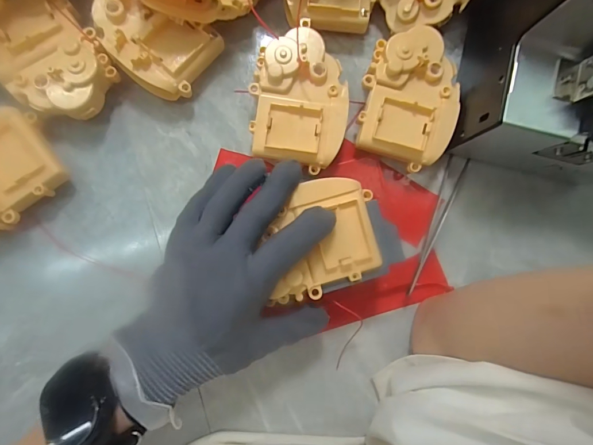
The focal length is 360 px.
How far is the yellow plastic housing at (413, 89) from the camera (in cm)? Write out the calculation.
Opposite edges: (415, 25), (414, 172)
Physical size across the view ≈ 11.6 cm
Size in the image = √((415 − 414)² + (172 − 25)²) = 147 px
Depth = focal length × physical size / size in the image = 360 × 11.6 / 147 = 28.4 cm
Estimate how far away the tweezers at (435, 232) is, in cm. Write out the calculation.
Opposite edges: (468, 159), (407, 295)
Physical size across the view ≈ 12.3 cm
Size in the image = √((468 − 407)² + (295 − 159)²) = 149 px
Depth = focal length × physical size / size in the image = 360 × 12.3 / 149 = 29.7 cm
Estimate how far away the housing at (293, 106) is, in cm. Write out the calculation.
Opposite edges: (307, 18), (309, 173)
Physical size across the view ≈ 12.2 cm
Size in the image = √((309 − 307)² + (173 − 18)²) = 155 px
Depth = focal length × physical size / size in the image = 360 × 12.2 / 155 = 28.3 cm
